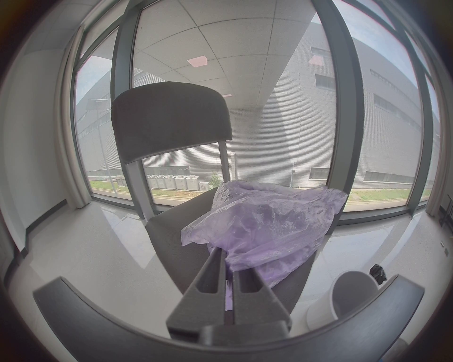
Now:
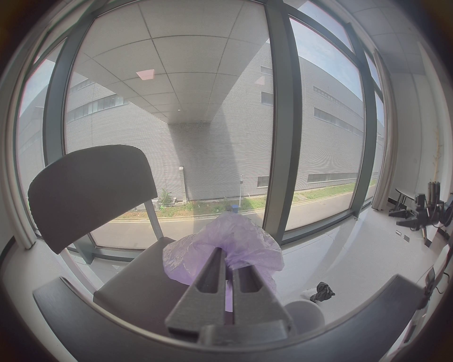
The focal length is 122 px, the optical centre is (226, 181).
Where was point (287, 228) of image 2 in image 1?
[344, 210]
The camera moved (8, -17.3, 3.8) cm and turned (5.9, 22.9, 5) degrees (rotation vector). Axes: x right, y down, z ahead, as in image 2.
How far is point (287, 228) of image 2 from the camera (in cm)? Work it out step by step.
Match in image 1: (344, 210)
Lens distortion: too large to triangulate
Estimated depth ~ 95.8 cm
